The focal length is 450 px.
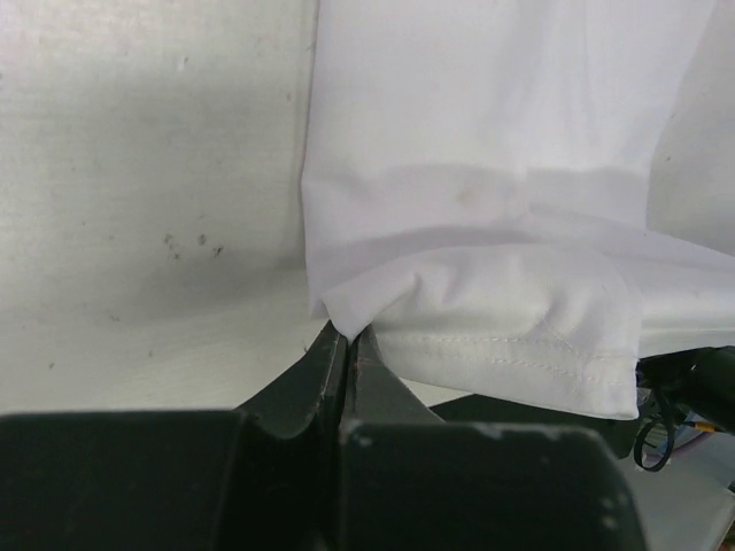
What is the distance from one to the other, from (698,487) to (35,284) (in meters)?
0.713

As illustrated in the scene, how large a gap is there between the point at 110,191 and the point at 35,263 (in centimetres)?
3.6

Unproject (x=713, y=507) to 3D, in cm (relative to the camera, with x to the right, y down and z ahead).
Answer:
(48.1, 31.3, 61.6)

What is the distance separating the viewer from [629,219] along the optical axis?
0.899 feet

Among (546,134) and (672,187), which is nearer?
(546,134)

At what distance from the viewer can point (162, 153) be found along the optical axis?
0.521ft

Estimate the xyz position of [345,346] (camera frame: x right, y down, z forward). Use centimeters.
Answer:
(-0.5, 1.7, 11.8)

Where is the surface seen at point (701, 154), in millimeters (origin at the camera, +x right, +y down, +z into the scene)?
(221, -83, 294)

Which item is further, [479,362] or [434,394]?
[434,394]

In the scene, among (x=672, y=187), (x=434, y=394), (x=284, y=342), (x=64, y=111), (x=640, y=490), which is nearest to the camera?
(x=64, y=111)

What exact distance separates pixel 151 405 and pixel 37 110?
121 millimetres

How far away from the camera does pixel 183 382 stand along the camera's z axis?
0.197 metres

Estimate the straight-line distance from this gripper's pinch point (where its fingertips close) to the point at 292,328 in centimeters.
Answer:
6.8

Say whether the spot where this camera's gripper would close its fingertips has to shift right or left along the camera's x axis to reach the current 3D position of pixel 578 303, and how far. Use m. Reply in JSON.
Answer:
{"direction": "right", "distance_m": 0.091}

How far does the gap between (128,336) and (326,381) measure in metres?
0.122

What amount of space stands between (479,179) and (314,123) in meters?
0.089

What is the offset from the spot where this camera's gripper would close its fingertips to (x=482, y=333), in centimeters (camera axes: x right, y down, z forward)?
(5.0, 0.3, 2.4)

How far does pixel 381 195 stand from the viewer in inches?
7.92

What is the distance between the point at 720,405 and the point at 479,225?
11.97 inches

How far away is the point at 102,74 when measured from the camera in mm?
143

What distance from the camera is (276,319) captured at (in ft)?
0.674

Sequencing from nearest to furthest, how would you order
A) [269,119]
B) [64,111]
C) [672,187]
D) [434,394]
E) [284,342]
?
1. [64,111]
2. [269,119]
3. [284,342]
4. [434,394]
5. [672,187]

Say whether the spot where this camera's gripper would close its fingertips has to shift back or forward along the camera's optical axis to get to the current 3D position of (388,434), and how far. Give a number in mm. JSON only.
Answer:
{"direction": "back", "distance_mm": 117}

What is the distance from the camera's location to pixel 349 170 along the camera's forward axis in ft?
0.624

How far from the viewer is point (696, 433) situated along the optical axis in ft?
1.583

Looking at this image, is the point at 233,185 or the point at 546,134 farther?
the point at 546,134

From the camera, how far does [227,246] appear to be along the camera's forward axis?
18.2cm
